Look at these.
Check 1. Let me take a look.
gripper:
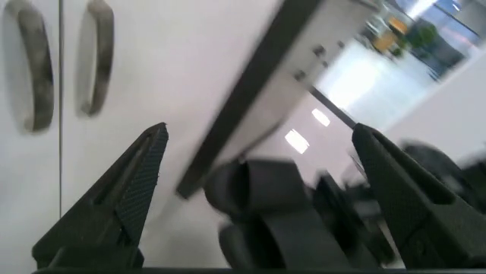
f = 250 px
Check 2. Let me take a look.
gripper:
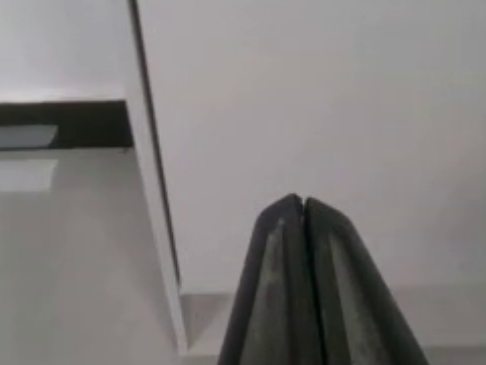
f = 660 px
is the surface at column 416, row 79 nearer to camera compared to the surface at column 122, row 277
Yep
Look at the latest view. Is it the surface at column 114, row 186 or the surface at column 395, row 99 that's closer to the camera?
The surface at column 395, row 99 is the nearer one.
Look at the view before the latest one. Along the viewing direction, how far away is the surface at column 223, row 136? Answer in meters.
0.737 m or so.
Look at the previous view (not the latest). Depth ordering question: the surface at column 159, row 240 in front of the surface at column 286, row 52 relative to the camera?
Nope
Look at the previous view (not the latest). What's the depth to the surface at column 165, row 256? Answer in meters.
Estimated at 0.790 m.
